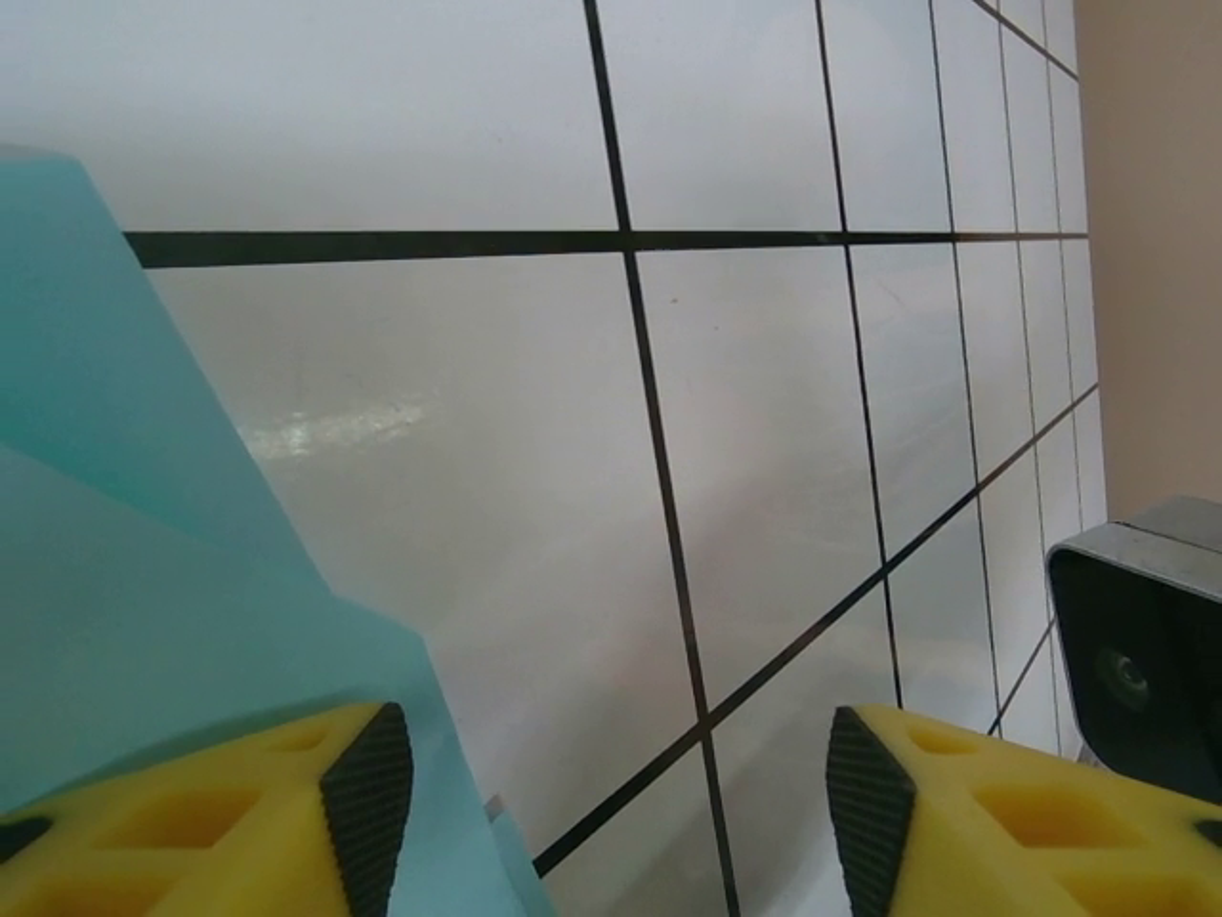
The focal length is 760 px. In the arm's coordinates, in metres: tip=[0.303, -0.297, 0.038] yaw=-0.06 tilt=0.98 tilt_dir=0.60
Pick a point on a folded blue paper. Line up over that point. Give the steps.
Folded blue paper: at (134, 575)
Going straight down, the gripper lands at: (466, 700)
Error right in the picture ≈ -0.045 m
Error up in the picture ≈ 0.020 m
Picture right, in the arm's axes = (cos(yaw), sin(yaw)) = (cos(-0.06), sin(-0.06)) = (0.998, -0.060)
Picture up, in the arm's axes = (-sin(yaw), cos(yaw)) = (0.060, 0.998)
Move = error right * picture right + error up * picture up = -0.045 * (0.998, -0.060) + 0.020 * (0.060, 0.998) = (-0.044, 0.023) m
Goal = tip + move = (0.303, -0.297) + (-0.044, 0.023) = (0.259, -0.274) m
Distance to move = sqrt((-0.044)^2 + 0.023^2) = 0.050 m
Lined up to begin with (within 0.02 m)? 0.050 >= 0.02, so no
